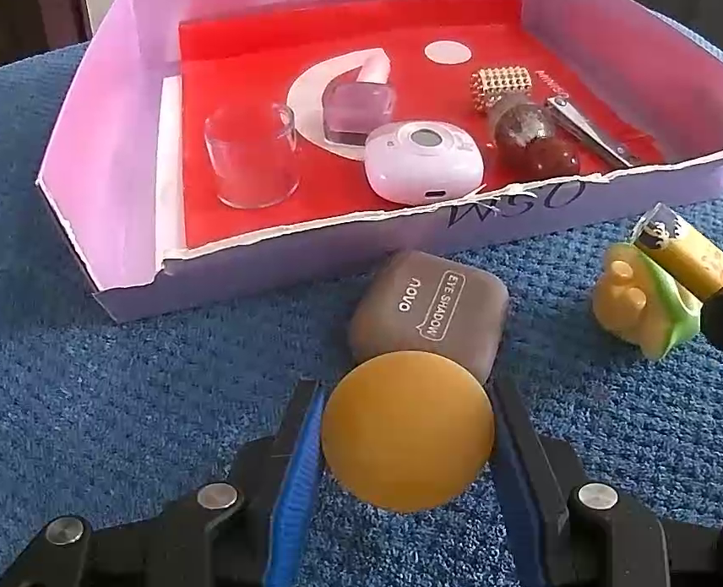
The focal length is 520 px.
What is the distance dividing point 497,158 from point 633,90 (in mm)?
126

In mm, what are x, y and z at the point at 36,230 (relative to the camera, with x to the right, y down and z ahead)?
(-153, -27, 209)

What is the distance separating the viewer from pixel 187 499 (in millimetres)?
78

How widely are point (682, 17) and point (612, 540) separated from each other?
4.832ft

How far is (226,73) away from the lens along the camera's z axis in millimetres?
297

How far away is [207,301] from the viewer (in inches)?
7.12

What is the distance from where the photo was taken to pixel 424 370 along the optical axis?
11.0 centimetres

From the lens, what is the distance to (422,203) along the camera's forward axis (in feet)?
0.685

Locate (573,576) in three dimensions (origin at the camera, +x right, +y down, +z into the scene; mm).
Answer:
(30, 42, 63)

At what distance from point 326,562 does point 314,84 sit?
0.831ft

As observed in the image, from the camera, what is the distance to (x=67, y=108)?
155 millimetres

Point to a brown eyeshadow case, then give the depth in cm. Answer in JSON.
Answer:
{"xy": [429, 312], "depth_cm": 16.3}

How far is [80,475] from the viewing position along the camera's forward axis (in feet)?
0.461

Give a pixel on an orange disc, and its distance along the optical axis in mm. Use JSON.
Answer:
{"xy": [408, 442], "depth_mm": 103}

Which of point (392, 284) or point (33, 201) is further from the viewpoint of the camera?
point (33, 201)

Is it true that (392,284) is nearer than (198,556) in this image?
No

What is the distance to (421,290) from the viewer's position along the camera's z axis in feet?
0.554

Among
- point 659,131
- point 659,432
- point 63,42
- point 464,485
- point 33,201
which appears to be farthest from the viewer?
point 63,42

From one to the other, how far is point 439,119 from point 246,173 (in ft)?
0.393

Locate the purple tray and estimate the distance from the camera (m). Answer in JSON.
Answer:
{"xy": [113, 148], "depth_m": 0.213}
